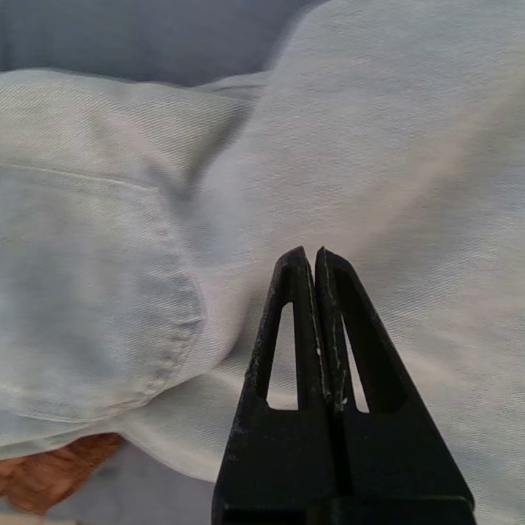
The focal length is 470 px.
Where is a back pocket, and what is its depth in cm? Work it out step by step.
Position in the image: (69, 305)
Endpoints: (53, 419), (86, 175)
Size in pixels = sqrt((86 - 53)^2 + (419 - 175)^2) = 246 px
Physical size ≈ 12.4 cm
Distance = focal length * physical size / size in pixels = 470 * 12.4 / 246 = 23.7 cm
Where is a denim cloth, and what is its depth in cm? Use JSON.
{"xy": [144, 184], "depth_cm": 22.5}
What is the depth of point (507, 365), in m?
0.214
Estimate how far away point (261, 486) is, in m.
0.069
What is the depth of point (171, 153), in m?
0.216
